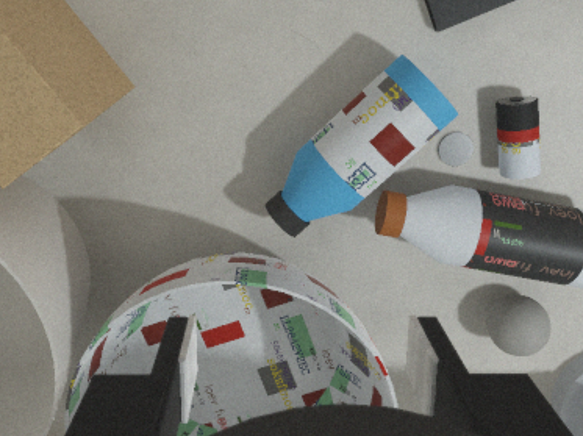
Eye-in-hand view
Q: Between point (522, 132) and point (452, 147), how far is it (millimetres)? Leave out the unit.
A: 47
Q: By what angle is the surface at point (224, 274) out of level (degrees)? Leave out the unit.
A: 87
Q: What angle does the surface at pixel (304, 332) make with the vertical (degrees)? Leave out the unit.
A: 90
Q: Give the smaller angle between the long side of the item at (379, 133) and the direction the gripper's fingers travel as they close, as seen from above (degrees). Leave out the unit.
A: 45
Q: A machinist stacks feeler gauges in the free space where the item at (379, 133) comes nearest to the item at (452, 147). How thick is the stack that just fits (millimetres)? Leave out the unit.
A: 22
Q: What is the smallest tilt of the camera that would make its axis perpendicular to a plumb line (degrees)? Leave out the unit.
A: 69
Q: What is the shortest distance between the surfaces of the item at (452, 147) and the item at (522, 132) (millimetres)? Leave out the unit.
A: 16
